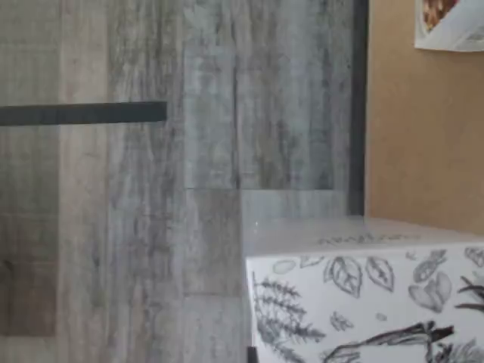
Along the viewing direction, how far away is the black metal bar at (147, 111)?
42.0 centimeters

